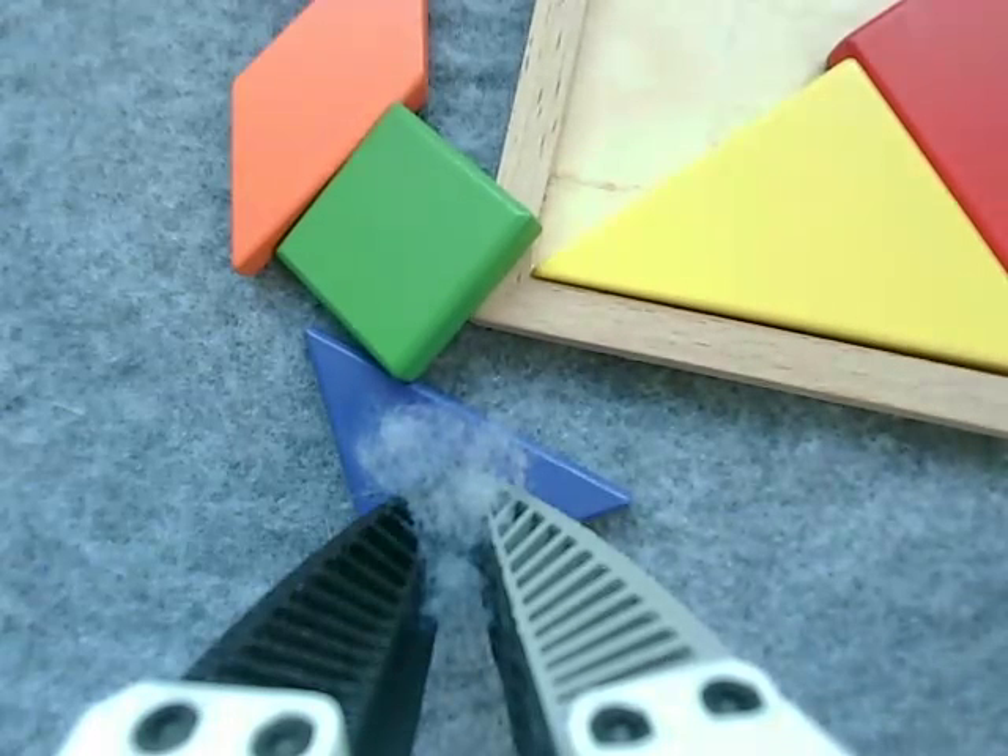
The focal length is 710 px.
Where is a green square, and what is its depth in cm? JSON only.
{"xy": [411, 235], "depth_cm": 11.9}
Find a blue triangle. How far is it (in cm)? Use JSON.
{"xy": [363, 392], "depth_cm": 12.4}
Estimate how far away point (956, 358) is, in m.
0.121
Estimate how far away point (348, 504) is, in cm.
13.0
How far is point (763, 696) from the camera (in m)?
0.070
